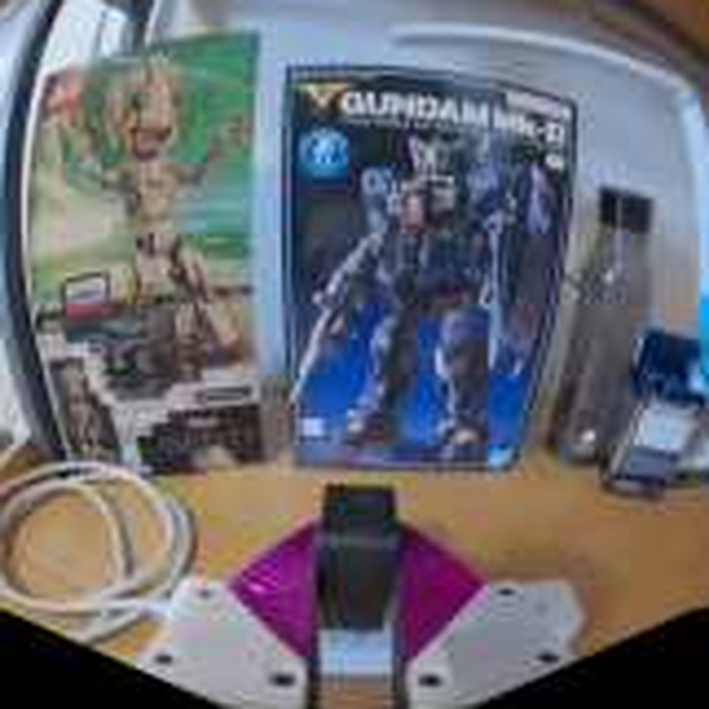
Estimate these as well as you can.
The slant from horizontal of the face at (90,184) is 85°.
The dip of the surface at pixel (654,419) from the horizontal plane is 88°.
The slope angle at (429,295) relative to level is 87°.
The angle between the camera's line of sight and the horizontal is 22°.
